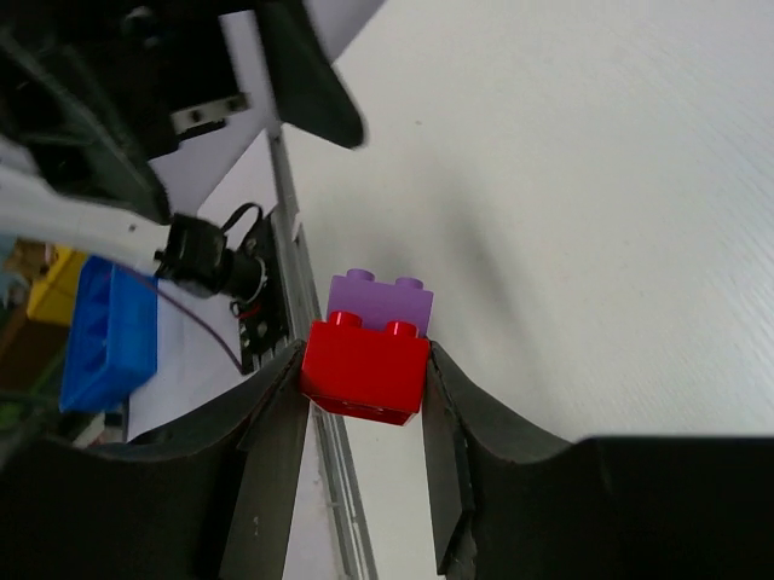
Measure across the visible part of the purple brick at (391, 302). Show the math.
Real size ≈ 3.2 cm
Edge pixels: (329, 292), (430, 309)
Size in pixels = sqrt((430 - 329)^2 + (309 - 292)^2) = 102 px
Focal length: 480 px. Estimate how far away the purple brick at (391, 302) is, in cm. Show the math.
Distance = focal length * real size / size in pixels = 480 * 3.2 / 102 = 15.1 cm
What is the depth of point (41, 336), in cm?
385.5
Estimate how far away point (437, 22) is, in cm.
56.0
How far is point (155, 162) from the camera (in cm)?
80.9
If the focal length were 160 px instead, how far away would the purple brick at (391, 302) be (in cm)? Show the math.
Distance = focal length * real size / size in pixels = 160 * 3.2 / 102 = 5.0 cm
